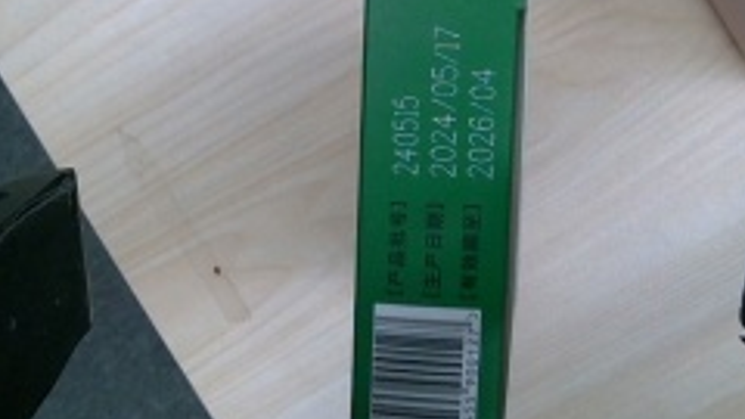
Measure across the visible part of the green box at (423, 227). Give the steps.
Physical size ≈ 2.7 cm
Edges: (357, 225), (512, 231)
Apparent size = √((512 − 357)² + (231 − 225)²) = 155 px
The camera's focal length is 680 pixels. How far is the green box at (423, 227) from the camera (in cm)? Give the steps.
Distance = focal length × physical size / apparent size = 680 × 2.7 / 155 = 11.8 cm
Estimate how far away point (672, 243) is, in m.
0.257
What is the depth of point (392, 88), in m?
0.119
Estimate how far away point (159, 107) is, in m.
0.266
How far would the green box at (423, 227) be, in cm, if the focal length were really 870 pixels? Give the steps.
Distance = focal length × physical size / apparent size = 870 × 2.7 / 155 = 15.2 cm
